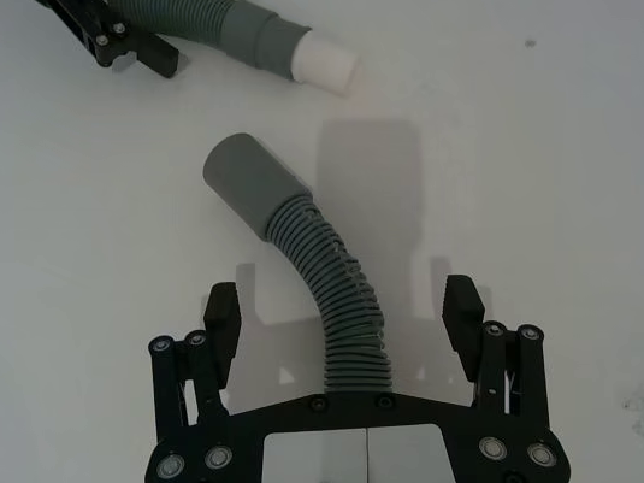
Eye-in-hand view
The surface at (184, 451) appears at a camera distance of 10.6 centimetres.
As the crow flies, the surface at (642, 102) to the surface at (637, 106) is 0.3 centimetres.
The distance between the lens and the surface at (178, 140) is 21.0 centimetres.
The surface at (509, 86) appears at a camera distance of 20.6 centimetres.
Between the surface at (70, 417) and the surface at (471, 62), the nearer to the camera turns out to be the surface at (70, 417).
